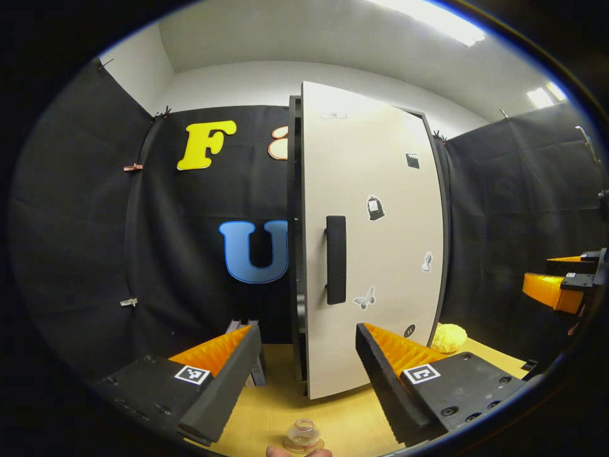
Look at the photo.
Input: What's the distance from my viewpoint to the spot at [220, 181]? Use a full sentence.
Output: From where the picture was taken, the spot at [220, 181] is about 81.6 centimeters away.
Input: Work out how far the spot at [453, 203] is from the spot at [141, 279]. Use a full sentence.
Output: Measured in 3D, the distance from the spot at [453, 203] to the spot at [141, 279] is 178.2 centimeters.
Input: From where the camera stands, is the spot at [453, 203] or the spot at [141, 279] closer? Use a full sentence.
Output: From the camera's viewpoint, the closer of the spot at [453, 203] and the spot at [141, 279] is the spot at [141, 279].
